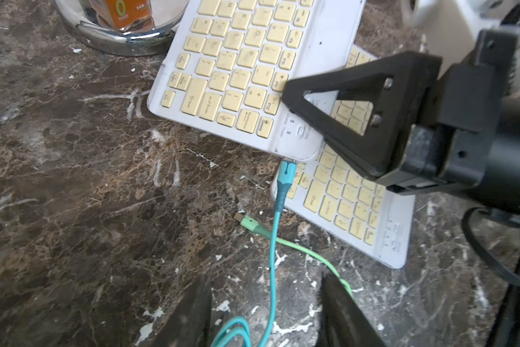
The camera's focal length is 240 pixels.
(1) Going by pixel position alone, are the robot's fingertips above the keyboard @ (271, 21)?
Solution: No.
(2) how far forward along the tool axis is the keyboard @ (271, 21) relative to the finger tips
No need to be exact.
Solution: About 144 millimeters.
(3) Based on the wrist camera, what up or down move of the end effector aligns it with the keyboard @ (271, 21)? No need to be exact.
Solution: Up: 89 millimeters.
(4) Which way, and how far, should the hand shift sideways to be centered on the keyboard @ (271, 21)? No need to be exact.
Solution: Right: 5 millimeters.
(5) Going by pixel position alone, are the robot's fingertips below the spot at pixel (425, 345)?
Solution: No.
